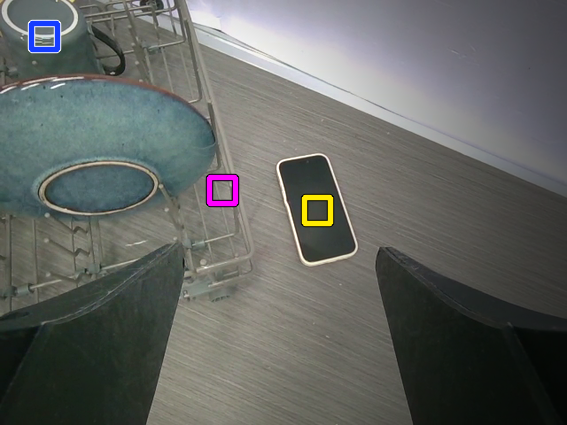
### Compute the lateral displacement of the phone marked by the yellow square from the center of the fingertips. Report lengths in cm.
right: 4.4

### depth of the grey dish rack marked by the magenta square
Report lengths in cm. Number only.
46.1

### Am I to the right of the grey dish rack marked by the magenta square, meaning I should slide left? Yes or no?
Yes.

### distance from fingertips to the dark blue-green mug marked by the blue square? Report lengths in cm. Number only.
39.0

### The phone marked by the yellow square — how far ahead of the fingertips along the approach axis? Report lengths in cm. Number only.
21.3

